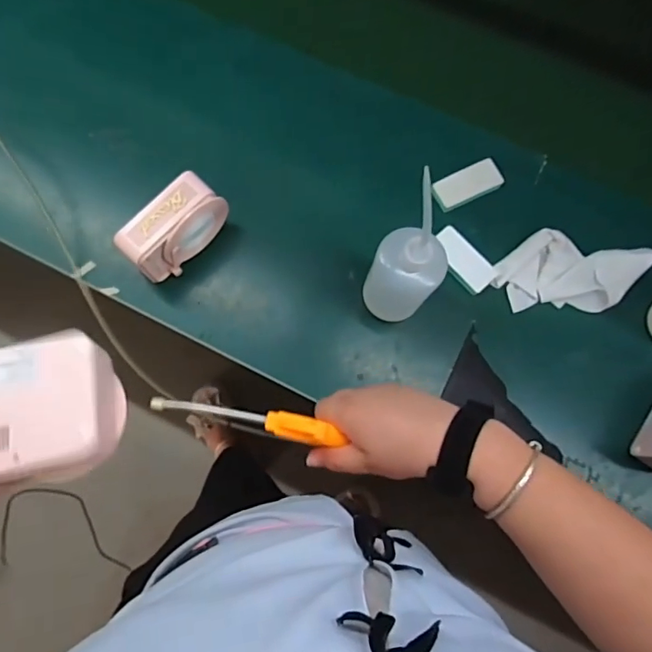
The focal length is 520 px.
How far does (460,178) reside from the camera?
2.311ft

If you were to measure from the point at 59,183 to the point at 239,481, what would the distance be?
74.0cm

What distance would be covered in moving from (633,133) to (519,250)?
32.6 cm

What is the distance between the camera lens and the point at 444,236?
685mm

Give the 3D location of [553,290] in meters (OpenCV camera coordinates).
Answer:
(0.293, -0.046, 0.681)

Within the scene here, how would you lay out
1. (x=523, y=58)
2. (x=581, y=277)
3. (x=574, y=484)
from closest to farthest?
(x=574, y=484) → (x=581, y=277) → (x=523, y=58)

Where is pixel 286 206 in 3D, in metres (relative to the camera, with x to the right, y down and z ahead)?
(-0.057, -0.171, 0.737)

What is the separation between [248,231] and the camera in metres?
0.744

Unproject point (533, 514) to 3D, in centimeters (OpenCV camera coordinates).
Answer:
(14.3, 13.0, 37.0)

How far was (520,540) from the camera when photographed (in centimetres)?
37.5

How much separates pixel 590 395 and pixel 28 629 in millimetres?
941

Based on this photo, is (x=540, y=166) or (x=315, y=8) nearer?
(x=540, y=166)

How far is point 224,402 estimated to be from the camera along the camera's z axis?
1334mm

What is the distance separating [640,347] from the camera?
0.675 meters

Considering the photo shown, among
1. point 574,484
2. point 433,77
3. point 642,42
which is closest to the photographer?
point 574,484

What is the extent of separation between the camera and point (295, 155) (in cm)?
73.9

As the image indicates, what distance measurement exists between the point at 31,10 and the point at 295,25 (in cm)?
50.5

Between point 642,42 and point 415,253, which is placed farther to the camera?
point 642,42

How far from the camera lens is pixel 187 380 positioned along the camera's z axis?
1.328 m

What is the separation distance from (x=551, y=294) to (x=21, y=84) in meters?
0.814

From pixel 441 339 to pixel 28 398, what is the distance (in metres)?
0.468

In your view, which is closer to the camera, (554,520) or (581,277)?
(554,520)

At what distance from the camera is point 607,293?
67.4cm
